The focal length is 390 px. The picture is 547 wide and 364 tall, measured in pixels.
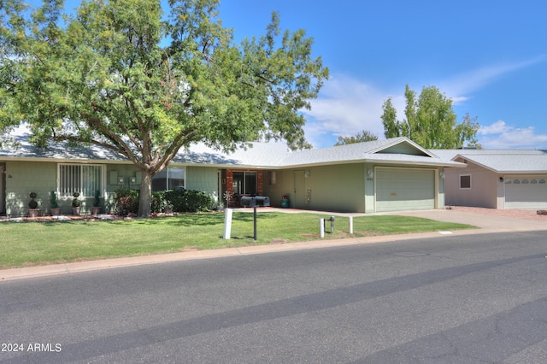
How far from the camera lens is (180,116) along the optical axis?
1372cm

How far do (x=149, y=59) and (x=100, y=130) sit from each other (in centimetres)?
429

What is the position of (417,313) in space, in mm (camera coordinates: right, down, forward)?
(1865, 1699, 5008)

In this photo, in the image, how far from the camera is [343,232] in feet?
42.0

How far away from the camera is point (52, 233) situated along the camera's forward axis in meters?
11.4

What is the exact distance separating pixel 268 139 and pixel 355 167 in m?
4.73

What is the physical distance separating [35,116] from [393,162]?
15727 mm

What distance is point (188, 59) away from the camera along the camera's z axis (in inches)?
566

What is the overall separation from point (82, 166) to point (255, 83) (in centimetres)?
933

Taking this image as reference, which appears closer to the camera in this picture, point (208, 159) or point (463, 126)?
point (208, 159)

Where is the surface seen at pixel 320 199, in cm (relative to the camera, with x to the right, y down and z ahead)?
(269, 101, 2231)

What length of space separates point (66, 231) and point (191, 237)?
4248mm

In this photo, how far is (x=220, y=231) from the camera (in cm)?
1233

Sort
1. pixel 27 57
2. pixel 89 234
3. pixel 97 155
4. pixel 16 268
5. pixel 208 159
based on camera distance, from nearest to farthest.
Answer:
pixel 16 268, pixel 89 234, pixel 27 57, pixel 97 155, pixel 208 159

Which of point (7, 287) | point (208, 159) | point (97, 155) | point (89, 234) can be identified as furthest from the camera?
point (208, 159)

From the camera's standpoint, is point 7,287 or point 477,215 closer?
point 7,287

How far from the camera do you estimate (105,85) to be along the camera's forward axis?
12000 millimetres

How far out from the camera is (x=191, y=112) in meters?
14.6

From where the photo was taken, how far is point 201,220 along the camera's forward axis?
614 inches

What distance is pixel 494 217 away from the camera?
62.5 feet

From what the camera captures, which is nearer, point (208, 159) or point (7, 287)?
point (7, 287)

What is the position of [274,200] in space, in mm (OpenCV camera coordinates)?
(86, 1234, 25969)

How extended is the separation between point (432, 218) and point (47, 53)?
16855 millimetres
